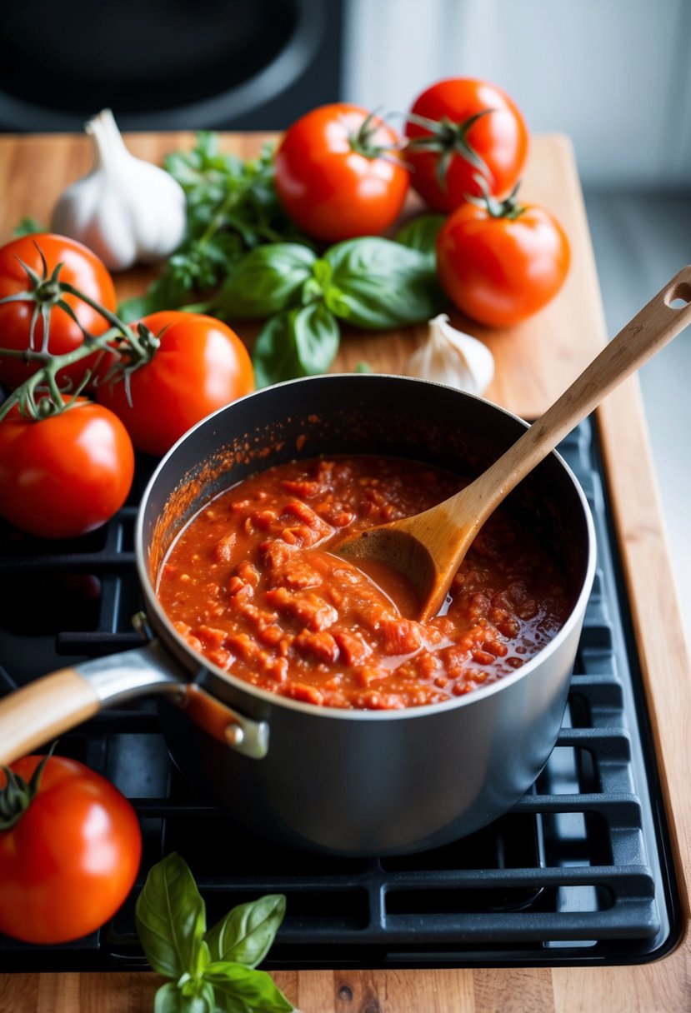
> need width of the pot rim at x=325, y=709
About 15.8 centimetres.
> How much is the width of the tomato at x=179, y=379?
About 6.6 centimetres.
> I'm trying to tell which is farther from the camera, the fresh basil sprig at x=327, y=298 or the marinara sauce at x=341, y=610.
The fresh basil sprig.
